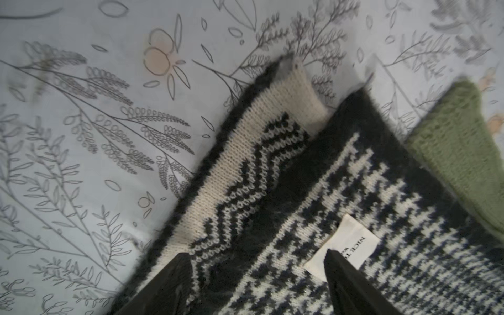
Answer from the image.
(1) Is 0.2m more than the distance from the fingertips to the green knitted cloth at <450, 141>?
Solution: yep
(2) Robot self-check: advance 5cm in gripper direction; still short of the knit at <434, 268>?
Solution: nope
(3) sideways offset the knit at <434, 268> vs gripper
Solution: 14.8cm to the right, more or less.
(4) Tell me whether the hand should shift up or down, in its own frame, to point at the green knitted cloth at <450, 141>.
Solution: You'd move up.
